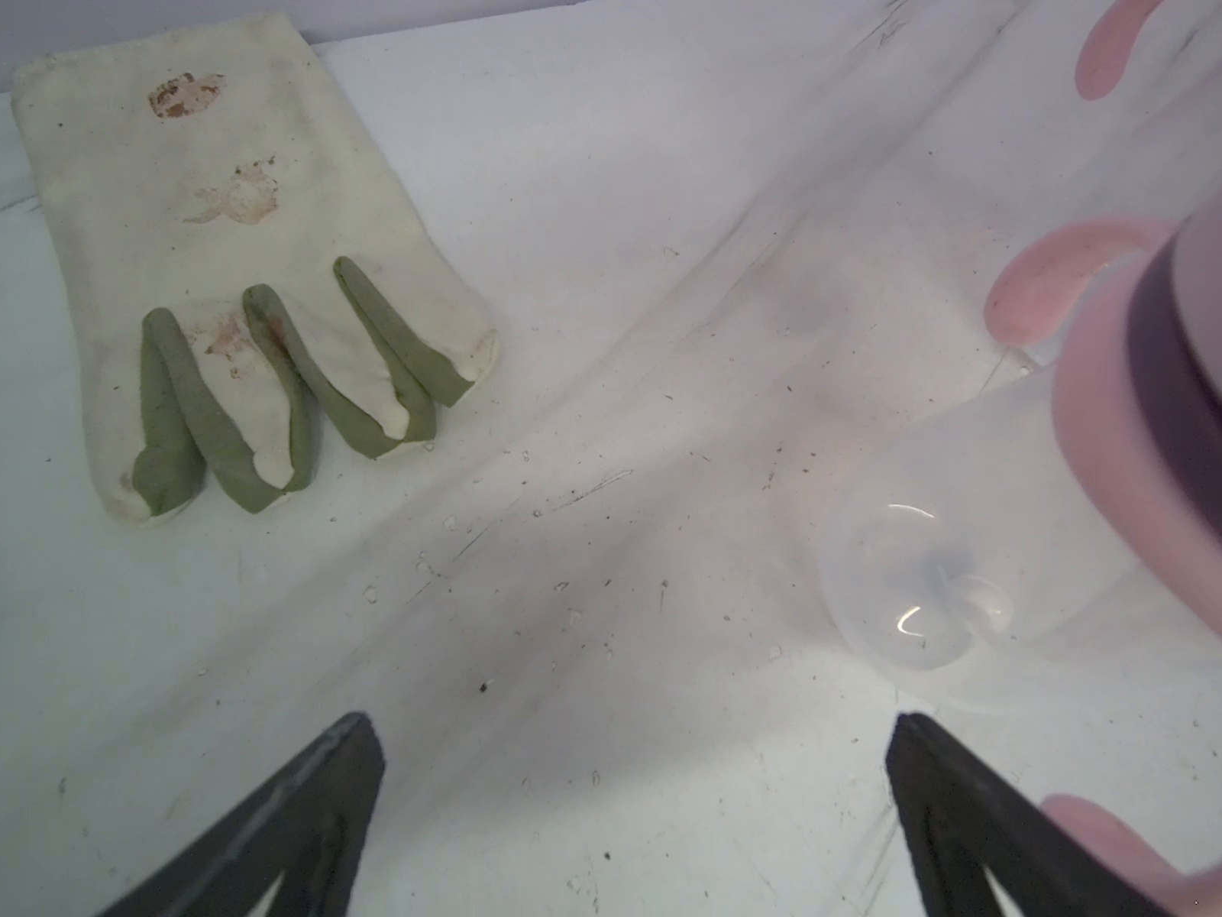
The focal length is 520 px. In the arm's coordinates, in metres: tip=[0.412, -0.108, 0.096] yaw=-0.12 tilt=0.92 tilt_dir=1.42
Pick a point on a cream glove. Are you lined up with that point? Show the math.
Cream glove: pixel (240, 238)
Spot straight below the gripper: (635, 731)
Error right in the picture ~ -0.166 m
Error up in the picture ~ 0.174 m
Picture right, in the arm's axes = (cos(yaw), sin(yaw)) = (cos(-0.12), sin(-0.12)) = (0.993, -0.120)
Picture up, in the arm's axes = (-sin(yaw), cos(yaw)) = (0.120, 0.993)
Move = error right * picture right + error up * picture up = -0.166 * (0.993, -0.120) + 0.174 * (0.120, 0.993) = (-0.144, 0.193) m
Target = tip + move = (0.412, -0.108) + (-0.144, 0.193) = (0.268, 0.085) m
Length of the move = sqrt((-0.144)**2 + 0.193**2) = 0.241 m
Lined up (within 0.02 m)? 0.241 >= 0.02, so no
